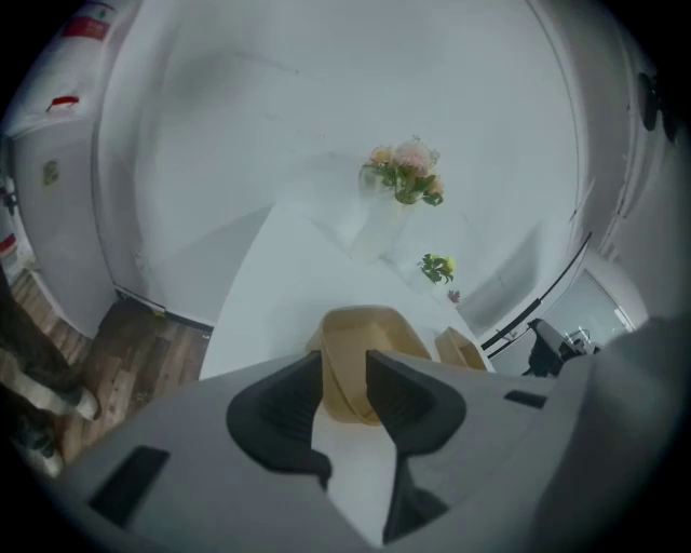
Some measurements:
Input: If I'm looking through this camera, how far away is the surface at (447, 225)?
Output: 535 mm.
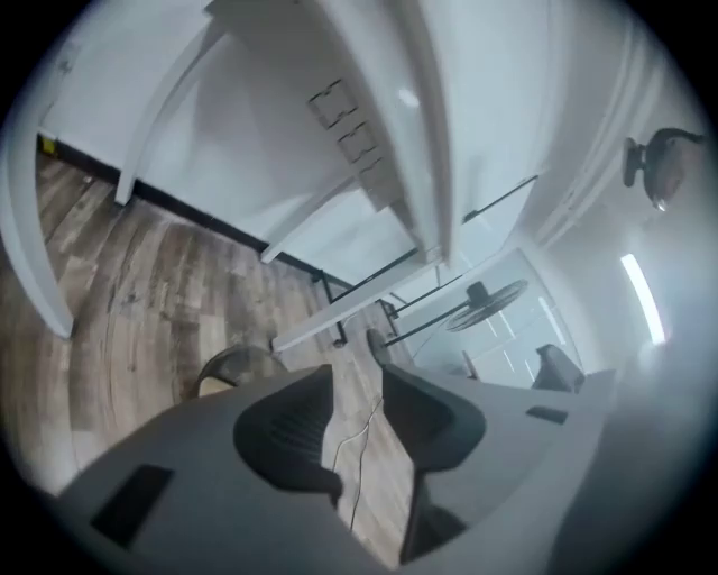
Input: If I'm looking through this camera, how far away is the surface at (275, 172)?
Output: 597 mm.
